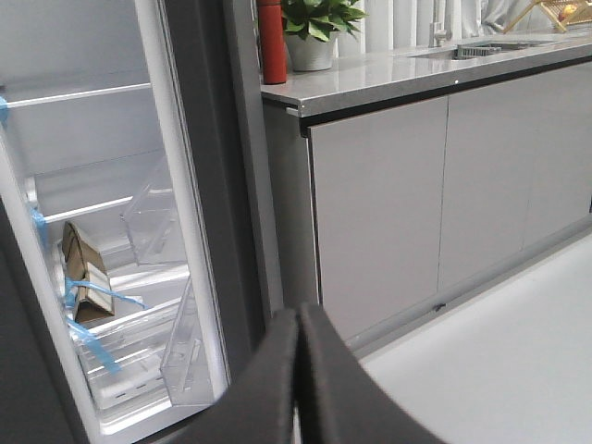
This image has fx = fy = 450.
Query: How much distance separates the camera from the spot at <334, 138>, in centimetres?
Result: roughly 112 centimetres
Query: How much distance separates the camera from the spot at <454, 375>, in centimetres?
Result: roughly 130 centimetres
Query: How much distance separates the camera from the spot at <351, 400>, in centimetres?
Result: roughly 7 centimetres
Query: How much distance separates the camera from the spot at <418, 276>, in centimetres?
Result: roughly 152 centimetres
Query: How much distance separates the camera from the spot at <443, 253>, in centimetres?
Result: roughly 155 centimetres
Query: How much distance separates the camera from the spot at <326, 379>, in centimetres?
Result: roughly 8 centimetres
